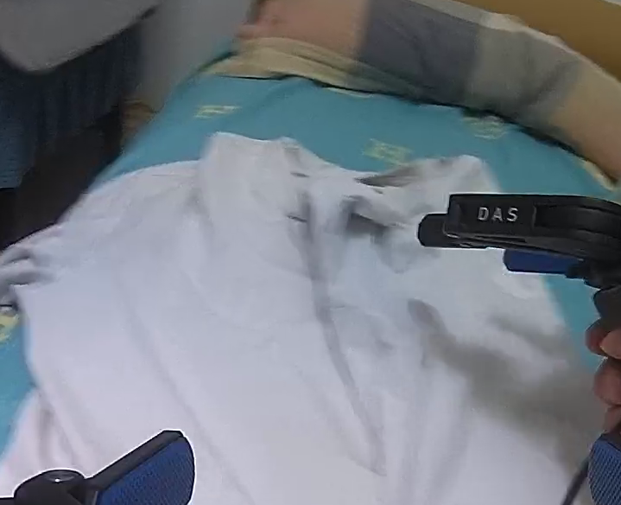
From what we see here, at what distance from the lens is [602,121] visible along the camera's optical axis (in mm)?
799

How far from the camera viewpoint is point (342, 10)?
2.678 feet

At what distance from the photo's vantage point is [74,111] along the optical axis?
99.7 cm

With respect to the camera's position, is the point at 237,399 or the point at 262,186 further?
the point at 262,186

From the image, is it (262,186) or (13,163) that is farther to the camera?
(13,163)

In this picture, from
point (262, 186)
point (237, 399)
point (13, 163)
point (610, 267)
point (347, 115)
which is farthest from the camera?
point (13, 163)

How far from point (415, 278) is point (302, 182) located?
12.4 cm

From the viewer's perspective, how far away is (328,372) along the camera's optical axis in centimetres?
37.5

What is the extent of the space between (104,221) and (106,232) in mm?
19

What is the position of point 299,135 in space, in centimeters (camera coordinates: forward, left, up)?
(66.1, 1.3, 12.1)

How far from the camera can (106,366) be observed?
34.0 centimetres

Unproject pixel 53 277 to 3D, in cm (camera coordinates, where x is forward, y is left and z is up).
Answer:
(39.4, 16.6, -1.4)

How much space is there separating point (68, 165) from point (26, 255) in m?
0.915

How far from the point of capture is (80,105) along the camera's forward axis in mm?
1004

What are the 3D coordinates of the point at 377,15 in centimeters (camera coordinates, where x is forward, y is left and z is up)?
(81.3, -8.2, 31.5)

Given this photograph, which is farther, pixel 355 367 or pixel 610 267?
pixel 355 367

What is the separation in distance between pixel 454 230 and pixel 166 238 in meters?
0.228

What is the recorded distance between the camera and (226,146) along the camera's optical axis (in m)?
0.550

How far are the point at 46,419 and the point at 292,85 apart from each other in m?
0.553

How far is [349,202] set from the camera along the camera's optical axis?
1.520ft

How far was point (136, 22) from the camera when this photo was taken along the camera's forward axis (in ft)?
3.164

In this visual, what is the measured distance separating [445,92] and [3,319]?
0.624m

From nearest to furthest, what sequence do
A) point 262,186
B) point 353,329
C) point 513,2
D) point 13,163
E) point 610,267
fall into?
point 610,267
point 353,329
point 262,186
point 13,163
point 513,2
